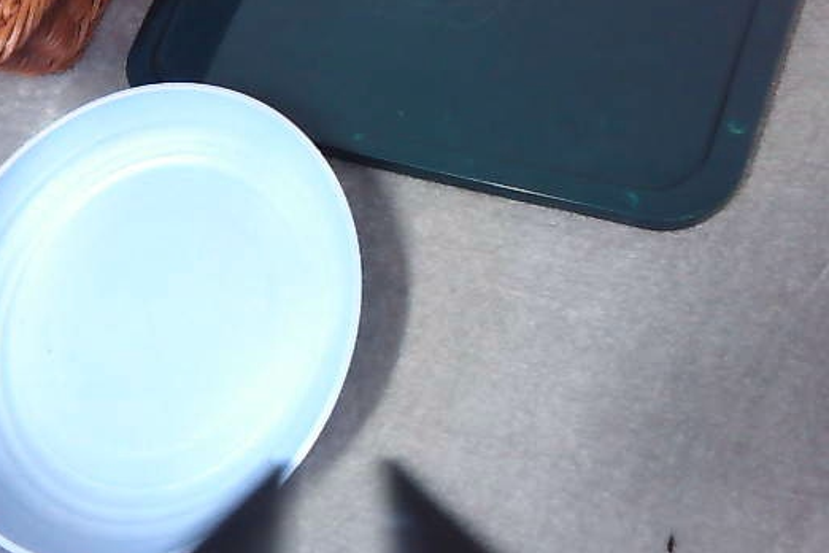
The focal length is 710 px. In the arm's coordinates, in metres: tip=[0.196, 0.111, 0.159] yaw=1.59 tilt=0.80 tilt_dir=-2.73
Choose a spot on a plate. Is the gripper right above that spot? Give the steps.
Plate: pixel (142, 315)
Spot straight below the gripper: (478, 531)
Error right in the picture ~ -0.138 m
Error up in the picture ~ 0.091 m
Picture right, in the arm's axes = (cos(yaw), sin(yaw)) = (cos(1.59), sin(1.59)) = (-0.019, 1.000)
Picture up, in the arm's axes = (-sin(yaw), cos(yaw)) = (-1.000, -0.019)
Move = error right * picture right + error up * picture up = -0.138 * (-0.019, 1.000) + 0.091 * (-1.000, -0.019) = (-0.088, -0.140) m
Goal = tip + move = (0.196, 0.111) + (-0.088, -0.140) = (0.108, -0.029) m
Distance to move = sqrt((-0.088)**2 + (-0.140)**2) = 0.165 m
Lined up (within 0.02 m)? 0.165 >= 0.02, so no
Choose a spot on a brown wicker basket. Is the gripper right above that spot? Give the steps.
Brown wicker basket: pixel (15, 2)
Spot straight below the gripper: (478, 531)
Error right in the picture ~ -0.167 m
Error up in the picture ~ 0.208 m
Picture right, in the arm's axes = (cos(yaw), sin(yaw)) = (cos(1.59), sin(1.59)) = (-0.019, 1.000)
Picture up, in the arm's axes = (-sin(yaw), cos(yaw)) = (-1.000, -0.019)
Move = error right * picture right + error up * picture up = -0.167 * (-0.019, 1.000) + 0.208 * (-1.000, -0.019) = (-0.205, -0.171) m
Goal = tip + move = (0.196, 0.111) + (-0.205, -0.171) = (-0.009, -0.060) m
Distance to move = sqrt((-0.205)**2 + (-0.171)**2) = 0.267 m
Lined up (within 0.02 m)? 0.267 >= 0.02, so no
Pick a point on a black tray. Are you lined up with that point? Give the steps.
Black tray: pixel (586, 72)
Spot straight below the gripper: (478, 531)
Error right in the picture ~ 0.052 m
Error up in the picture ~ 0.167 m
Picture right, in the arm's axes = (cos(yaw), sin(yaw)) = (cos(1.59), sin(1.59)) = (-0.019, 1.000)
Picture up, in the arm's axes = (-sin(yaw), cos(yaw)) = (-1.000, -0.019)
Move = error right * picture right + error up * picture up = 0.052 * (-0.019, 1.000) + 0.167 * (-1.000, -0.019) = (-0.168, 0.049) m
Goal = tip + move = (0.196, 0.111) + (-0.168, 0.049) = (0.028, 0.160) m
Distance to move = sqrt((-0.168)**2 + 0.049**2) = 0.175 m
Lined up (within 0.02 m)? 0.175 >= 0.02, so no
